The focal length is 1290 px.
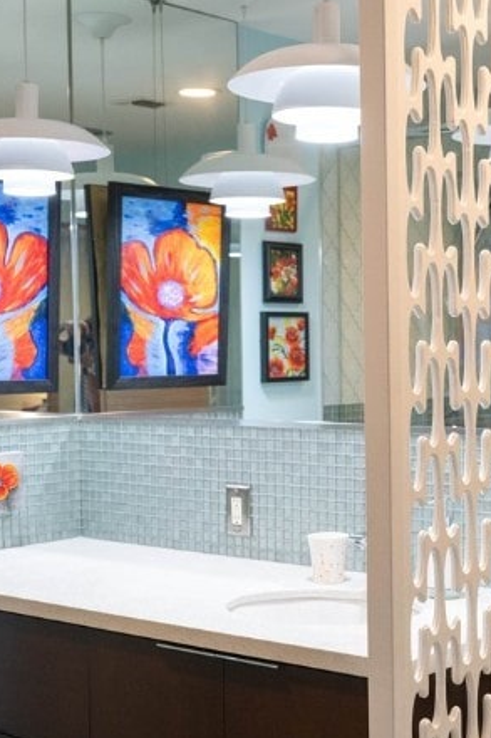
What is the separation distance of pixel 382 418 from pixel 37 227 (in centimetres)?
157

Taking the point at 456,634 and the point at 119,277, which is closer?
the point at 456,634

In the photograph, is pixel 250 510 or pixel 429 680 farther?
pixel 250 510

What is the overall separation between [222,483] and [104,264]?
2.13 ft

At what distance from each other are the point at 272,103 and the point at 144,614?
3.66ft

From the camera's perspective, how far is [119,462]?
371cm

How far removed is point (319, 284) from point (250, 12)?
0.70 metres

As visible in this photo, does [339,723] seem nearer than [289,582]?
Yes

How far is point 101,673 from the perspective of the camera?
2.76 m

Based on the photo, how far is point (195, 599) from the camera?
286 cm

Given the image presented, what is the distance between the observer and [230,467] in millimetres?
3408

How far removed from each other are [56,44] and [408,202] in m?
1.61

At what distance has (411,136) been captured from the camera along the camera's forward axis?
2.81m

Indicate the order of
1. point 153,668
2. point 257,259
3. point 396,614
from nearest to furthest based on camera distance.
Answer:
point 396,614 < point 153,668 < point 257,259

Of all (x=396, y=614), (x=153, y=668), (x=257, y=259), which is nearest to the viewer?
(x=396, y=614)

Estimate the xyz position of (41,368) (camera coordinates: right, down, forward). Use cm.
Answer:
(-52, 0, 335)

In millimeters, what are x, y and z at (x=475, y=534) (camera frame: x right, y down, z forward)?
(395, 284, 2207)

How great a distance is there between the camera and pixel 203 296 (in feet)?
10.9

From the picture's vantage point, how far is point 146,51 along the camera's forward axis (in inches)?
131

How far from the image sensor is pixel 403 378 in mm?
2039

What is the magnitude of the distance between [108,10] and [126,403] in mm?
999

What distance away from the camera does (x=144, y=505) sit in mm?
3651

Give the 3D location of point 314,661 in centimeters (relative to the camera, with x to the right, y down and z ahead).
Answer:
(12, 53, 232)
